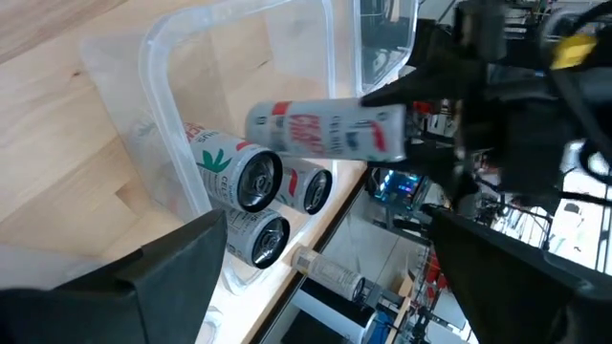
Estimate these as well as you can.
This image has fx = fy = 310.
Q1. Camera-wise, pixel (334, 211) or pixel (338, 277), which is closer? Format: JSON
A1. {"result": "pixel (338, 277)"}

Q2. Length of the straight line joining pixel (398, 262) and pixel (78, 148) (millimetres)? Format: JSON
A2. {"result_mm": 4989}

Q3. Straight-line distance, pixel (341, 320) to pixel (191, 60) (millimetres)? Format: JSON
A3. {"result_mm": 1256}

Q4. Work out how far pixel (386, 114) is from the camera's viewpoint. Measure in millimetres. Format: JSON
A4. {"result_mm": 255}

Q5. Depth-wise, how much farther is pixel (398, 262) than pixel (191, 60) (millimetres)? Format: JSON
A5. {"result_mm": 4414}

